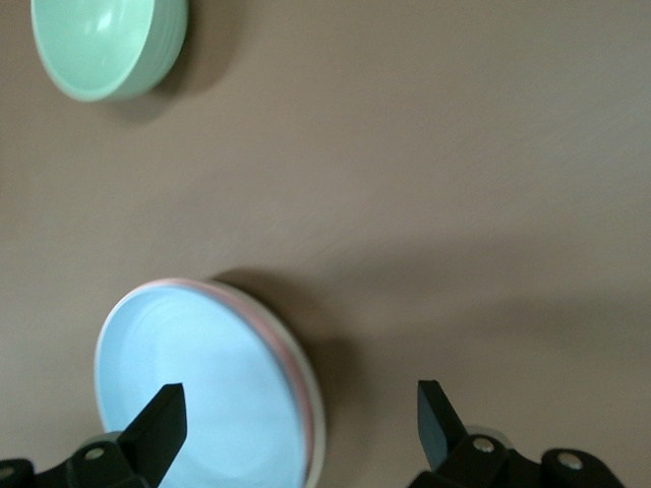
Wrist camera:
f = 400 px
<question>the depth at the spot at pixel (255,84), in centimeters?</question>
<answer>28.0 cm.</answer>
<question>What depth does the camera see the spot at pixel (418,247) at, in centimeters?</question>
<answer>24.2 cm.</answer>
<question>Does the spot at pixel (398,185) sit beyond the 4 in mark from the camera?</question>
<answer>Yes.</answer>
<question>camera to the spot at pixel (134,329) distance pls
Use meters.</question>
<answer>0.314 m.</answer>
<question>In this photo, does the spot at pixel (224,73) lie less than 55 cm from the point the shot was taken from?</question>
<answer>Yes.</answer>
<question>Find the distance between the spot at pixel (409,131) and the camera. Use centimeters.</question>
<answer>23.7 cm.</answer>
